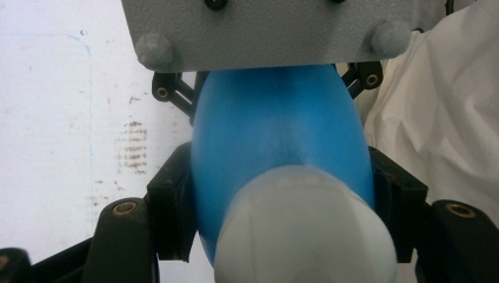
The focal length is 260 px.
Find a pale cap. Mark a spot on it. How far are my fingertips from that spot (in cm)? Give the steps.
Where the fingertips would meet: pixel (271, 158), depth ≈ 11.4 cm
Pale cap: pixel (303, 230), depth ≈ 5.3 cm
Forward = object depth - fingertip depth = 5.3 - 11.4 = -6.1 cm
Right of the fingertips ≈ 0.1 cm
Down from the fingertips ≈ 1.1 cm
Distance = √(forward² + right² + down²) = √((-6.1)² + 0.1² + 1.1²) = 6.2 cm
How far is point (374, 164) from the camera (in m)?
0.085
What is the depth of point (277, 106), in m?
0.074
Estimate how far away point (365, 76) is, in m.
0.097
